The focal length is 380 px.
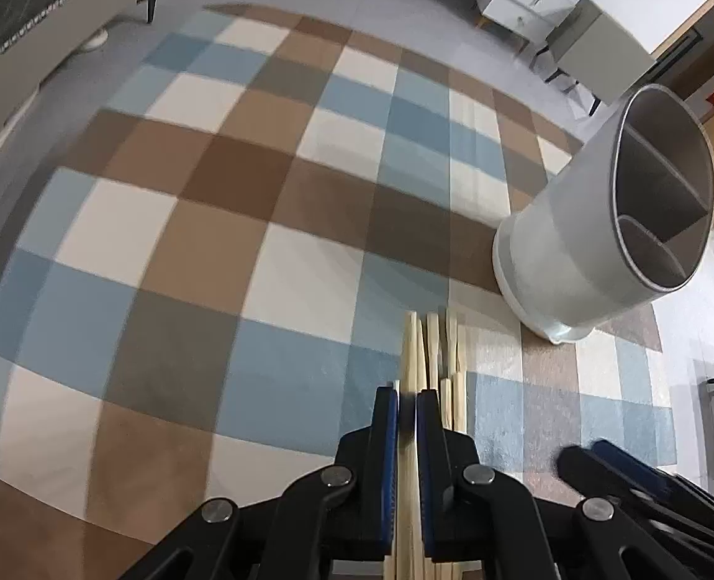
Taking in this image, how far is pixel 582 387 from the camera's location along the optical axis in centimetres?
26.3

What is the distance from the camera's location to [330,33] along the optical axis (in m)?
0.361

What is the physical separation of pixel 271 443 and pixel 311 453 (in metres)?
0.021

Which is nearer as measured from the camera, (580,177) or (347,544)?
(347,544)

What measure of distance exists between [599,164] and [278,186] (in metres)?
0.201

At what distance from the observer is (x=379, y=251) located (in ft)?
0.826

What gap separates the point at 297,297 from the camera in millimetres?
220

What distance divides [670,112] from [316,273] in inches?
10.49

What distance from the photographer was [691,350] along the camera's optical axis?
992 mm

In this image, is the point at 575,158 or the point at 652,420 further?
the point at 652,420

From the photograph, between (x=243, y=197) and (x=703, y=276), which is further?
(x=703, y=276)

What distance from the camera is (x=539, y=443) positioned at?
0.747 feet

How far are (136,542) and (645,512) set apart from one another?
23.2 cm

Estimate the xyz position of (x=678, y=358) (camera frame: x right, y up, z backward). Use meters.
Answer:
(1.067, -0.221, -0.935)

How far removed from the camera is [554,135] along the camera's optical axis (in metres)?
0.434

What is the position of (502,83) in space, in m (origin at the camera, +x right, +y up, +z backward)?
(0.532, 0.803, -1.241)

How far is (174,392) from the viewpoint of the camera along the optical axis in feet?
0.572

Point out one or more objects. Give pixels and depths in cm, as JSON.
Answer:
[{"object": "white round utensil holder", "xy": [596, 231], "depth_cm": 18.3}, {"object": "chair", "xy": [596, 45], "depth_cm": 116.2}]
